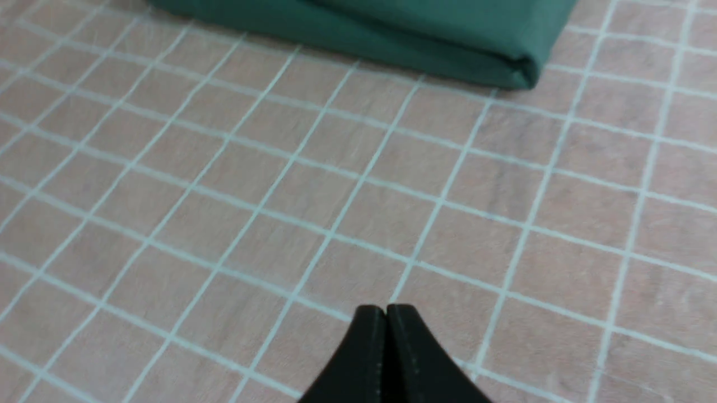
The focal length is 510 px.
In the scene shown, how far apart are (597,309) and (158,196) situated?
0.265 m

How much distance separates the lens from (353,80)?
0.367m

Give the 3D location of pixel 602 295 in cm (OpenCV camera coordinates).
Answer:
(11.5, 4.2, 25.2)

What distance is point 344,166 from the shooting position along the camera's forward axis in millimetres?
321

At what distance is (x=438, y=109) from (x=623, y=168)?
4.64 inches

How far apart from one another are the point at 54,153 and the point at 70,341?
157mm

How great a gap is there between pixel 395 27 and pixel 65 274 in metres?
0.260

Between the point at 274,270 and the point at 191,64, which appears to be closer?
the point at 274,270

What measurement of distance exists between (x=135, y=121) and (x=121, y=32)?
12.0 centimetres

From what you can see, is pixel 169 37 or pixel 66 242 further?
pixel 169 37

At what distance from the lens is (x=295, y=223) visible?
0.300 metres

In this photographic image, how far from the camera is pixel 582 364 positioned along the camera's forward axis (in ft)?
0.765

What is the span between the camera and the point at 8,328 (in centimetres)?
28.4

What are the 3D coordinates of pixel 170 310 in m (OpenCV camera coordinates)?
(-0.108, 0.054, 0.277)

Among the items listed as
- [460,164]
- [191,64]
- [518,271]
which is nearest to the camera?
[518,271]

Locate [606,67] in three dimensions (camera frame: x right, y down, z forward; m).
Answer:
(0.160, -0.097, 0.344)

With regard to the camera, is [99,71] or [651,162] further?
[99,71]

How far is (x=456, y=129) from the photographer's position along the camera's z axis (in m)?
0.328

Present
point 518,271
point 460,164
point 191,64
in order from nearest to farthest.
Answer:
point 518,271 < point 460,164 < point 191,64

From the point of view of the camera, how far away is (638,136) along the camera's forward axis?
308 millimetres

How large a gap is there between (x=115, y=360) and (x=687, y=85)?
0.375m

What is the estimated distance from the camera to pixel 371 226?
0.959 ft

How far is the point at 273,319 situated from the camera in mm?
265
